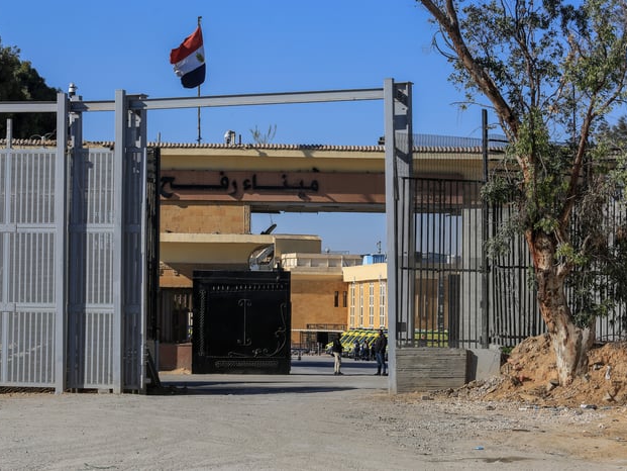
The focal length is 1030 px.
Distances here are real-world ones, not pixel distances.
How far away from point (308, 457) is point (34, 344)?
9265 millimetres

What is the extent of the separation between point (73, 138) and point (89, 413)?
19.5ft

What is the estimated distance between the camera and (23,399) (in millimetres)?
17968

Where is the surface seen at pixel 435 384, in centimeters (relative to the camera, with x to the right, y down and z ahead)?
(226, 276, 1909)

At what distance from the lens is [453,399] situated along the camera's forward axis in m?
18.2

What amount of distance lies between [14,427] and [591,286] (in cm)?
1076

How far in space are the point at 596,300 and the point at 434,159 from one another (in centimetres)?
423

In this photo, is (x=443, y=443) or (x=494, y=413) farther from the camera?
(x=494, y=413)

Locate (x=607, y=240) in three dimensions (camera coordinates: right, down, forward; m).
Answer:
(5.41, 0.08, 18.99)

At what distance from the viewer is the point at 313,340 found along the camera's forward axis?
52.6 metres

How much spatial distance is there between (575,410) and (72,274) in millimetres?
9193

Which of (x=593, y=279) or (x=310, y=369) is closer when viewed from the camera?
(x=593, y=279)

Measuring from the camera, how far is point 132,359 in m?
18.8

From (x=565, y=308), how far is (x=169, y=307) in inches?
667

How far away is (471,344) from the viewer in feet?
65.3

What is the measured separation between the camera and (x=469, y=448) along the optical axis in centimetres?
1211

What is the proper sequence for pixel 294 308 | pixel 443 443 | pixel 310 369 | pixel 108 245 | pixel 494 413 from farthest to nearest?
1. pixel 294 308
2. pixel 310 369
3. pixel 108 245
4. pixel 494 413
5. pixel 443 443

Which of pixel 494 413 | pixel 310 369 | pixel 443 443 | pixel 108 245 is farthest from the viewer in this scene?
pixel 310 369

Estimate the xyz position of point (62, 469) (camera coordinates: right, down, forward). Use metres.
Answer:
(-2.50, 2.33, 10.23)

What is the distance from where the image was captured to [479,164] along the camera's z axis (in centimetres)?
2076

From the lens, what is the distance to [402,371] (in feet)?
62.6

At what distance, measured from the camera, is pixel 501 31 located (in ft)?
63.1

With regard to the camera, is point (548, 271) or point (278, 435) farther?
point (548, 271)
